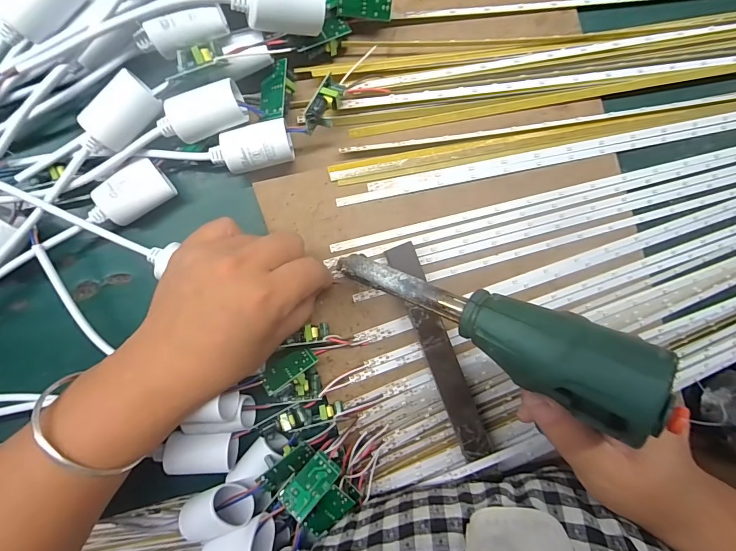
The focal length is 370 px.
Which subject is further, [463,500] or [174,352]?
[463,500]

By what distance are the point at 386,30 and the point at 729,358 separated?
351 mm

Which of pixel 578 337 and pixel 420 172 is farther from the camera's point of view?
pixel 420 172

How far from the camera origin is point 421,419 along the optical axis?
11.01 inches

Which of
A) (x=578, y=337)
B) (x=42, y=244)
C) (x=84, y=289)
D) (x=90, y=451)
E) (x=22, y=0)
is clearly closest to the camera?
(x=578, y=337)

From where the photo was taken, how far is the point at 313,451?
251 mm

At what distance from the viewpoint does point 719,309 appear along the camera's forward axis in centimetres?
28.1

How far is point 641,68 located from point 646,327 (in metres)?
0.192

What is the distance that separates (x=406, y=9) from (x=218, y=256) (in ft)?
0.711

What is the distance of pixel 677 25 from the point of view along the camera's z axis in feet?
0.906

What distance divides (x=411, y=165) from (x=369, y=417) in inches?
7.32

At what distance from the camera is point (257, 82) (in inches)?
9.92

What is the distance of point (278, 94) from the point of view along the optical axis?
0.810 ft

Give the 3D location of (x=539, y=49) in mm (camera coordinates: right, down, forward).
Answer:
(123, -163, 269)

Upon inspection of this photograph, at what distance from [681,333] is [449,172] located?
0.216 metres

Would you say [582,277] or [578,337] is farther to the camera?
[582,277]

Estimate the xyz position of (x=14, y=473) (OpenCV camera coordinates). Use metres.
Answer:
(-0.169, 0.095, 0.179)

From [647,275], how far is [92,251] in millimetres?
412

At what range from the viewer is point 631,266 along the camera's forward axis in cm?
28.8

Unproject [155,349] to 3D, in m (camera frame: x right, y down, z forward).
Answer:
(-0.111, 0.039, 0.197)

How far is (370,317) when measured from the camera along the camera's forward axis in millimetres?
277

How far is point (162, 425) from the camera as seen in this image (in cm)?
19.4

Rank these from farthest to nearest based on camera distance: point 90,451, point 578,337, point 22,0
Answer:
point 22,0, point 90,451, point 578,337
